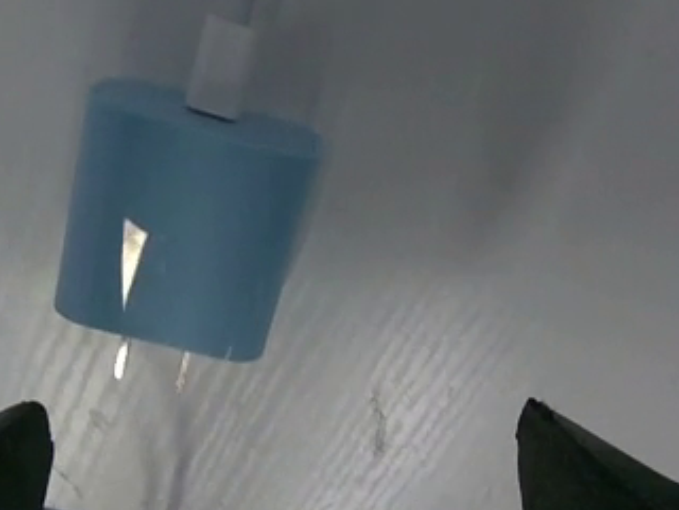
Can you see whether the surface at (183,196) or the surface at (569,298) is farther from the camera?
the surface at (569,298)

How far is the surface at (213,9) away from the surface at (183,196) (millimetres)?
about 40 millimetres

What's the camera depth reading for the surface at (151,45) (millimetres)?
about 161 millimetres

Now find how far the surface at (506,479) is from the surface at (56,168). Answer in millimetres.
about 124 millimetres

Say whether the surface at (49,81) is located less than 200 millimetres from the camera that shot this.
yep

What depth would a depth sensor at the camera report for the surface at (506,479) (millimetres)?
about 198 millimetres

I'd like the distance from the camera to the surface at (213,9). Answer in millimetres.
about 160 millimetres

